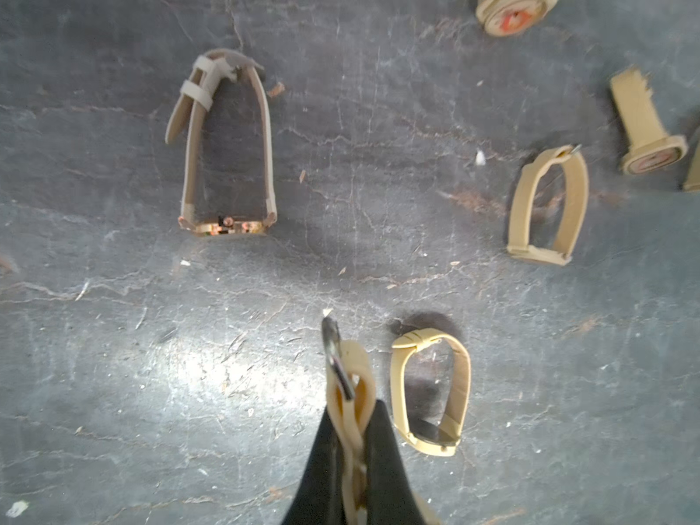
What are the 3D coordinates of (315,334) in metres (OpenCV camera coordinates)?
(-0.020, 0.039, 0.173)

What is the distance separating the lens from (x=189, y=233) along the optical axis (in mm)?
142

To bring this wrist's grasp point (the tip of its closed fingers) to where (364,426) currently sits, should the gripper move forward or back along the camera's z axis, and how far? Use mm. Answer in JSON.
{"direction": "back", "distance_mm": 19}

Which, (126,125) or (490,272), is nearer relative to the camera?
(126,125)

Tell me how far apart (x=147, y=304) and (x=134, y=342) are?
19mm

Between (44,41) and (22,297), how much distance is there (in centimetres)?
9.8

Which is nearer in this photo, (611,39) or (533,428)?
(611,39)

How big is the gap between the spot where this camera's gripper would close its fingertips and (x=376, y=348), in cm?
9.4

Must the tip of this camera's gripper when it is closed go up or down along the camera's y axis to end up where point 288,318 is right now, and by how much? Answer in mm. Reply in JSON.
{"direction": "up", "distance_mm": 19}

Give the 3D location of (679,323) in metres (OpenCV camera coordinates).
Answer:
(0.340, 0.059, 0.297)

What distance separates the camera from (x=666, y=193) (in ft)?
0.823

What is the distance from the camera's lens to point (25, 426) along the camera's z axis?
0.454 ft

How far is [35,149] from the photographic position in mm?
120

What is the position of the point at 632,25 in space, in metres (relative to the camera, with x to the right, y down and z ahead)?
(0.203, -0.160, 0.203)

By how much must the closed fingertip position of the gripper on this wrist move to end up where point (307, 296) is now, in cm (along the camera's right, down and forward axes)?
(-2.6, -3.0, 7.1)

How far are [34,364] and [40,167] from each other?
0.081 m

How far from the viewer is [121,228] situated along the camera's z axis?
0.439ft

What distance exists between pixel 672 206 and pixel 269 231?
13.77 inches

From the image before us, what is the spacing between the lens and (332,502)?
0.061m

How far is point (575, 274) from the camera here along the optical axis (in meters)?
0.234

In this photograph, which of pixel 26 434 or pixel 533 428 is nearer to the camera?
pixel 26 434

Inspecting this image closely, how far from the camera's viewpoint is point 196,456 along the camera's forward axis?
0.543 feet

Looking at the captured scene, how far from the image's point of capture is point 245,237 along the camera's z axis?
150 mm

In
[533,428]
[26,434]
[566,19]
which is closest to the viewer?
[26,434]

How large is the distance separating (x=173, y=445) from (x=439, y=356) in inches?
6.57

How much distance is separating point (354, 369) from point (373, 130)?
12.4cm

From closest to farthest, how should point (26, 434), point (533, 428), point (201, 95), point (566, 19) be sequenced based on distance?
point (201, 95)
point (26, 434)
point (566, 19)
point (533, 428)
